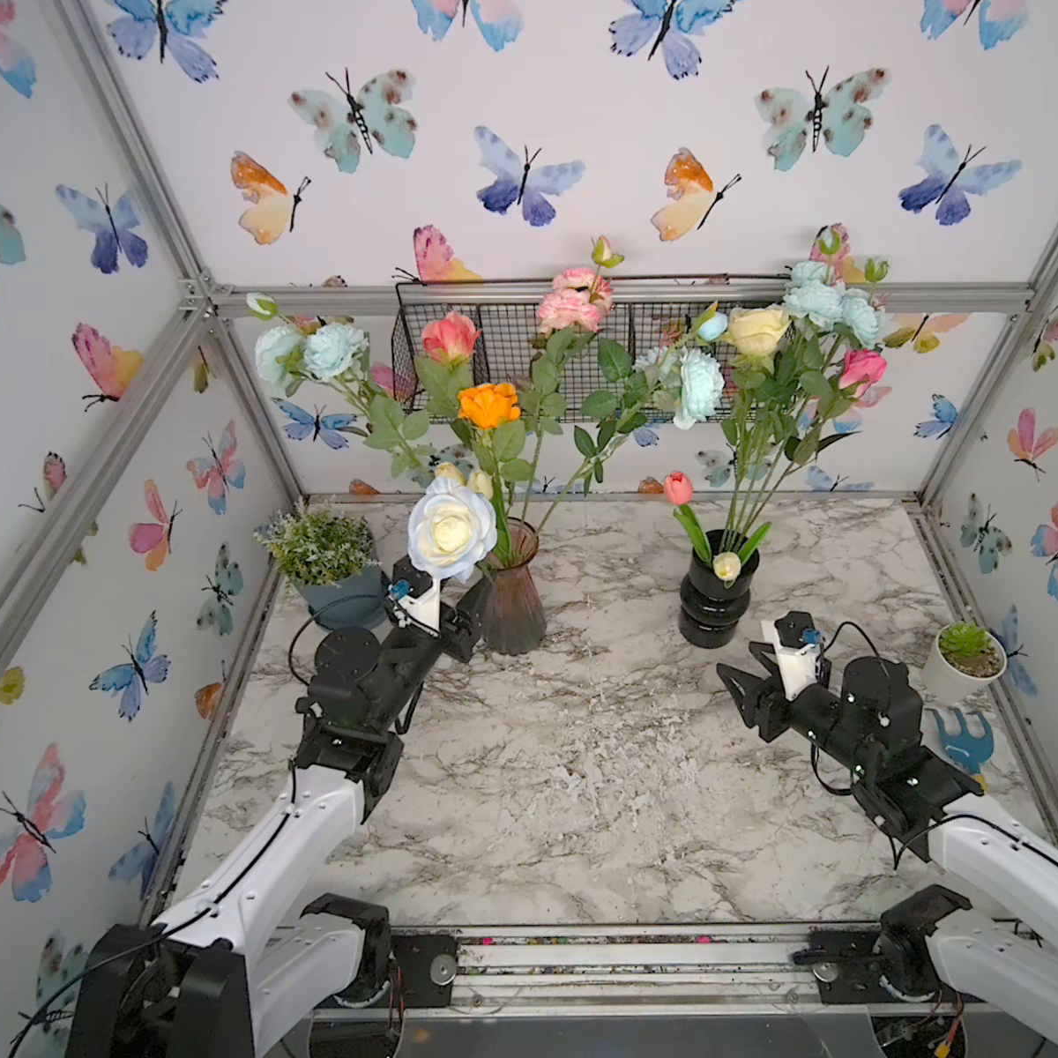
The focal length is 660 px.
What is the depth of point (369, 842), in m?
0.85
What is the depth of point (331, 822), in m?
0.54
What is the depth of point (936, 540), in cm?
122.5
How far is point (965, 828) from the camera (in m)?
0.55
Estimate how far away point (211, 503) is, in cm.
101.7
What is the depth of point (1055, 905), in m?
0.49
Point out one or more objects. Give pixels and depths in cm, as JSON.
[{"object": "aluminium base rail", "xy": [516, 971], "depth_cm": 76.6}, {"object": "black ribbed vase", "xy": [718, 581], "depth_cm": 78.7}, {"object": "magenta rose flower", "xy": [863, 368], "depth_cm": 78.2}, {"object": "green artificial bush plant", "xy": [317, 547], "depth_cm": 93.5}, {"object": "red tulip flower", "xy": [680, 488], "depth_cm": 82.3}, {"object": "orange flower", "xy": [489, 405], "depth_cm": 81.4}]
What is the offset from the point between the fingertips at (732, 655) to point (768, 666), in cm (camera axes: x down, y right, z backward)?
1.2, 4.2, 0.5
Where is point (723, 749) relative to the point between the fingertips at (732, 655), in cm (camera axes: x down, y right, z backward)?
14.9, 1.5, -12.0
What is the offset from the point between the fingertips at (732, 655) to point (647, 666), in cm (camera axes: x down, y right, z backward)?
4.5, -8.3, -20.1
